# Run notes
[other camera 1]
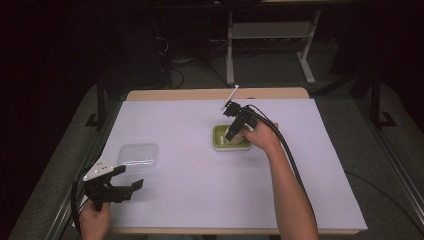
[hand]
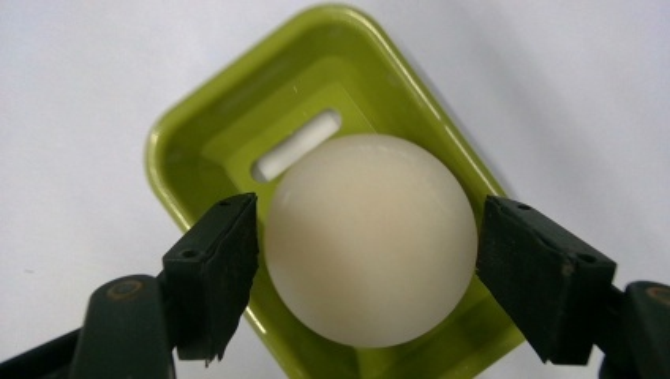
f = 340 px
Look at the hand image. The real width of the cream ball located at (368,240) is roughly 0.053 meters.
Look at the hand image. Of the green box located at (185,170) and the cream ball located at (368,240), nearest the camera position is the cream ball.
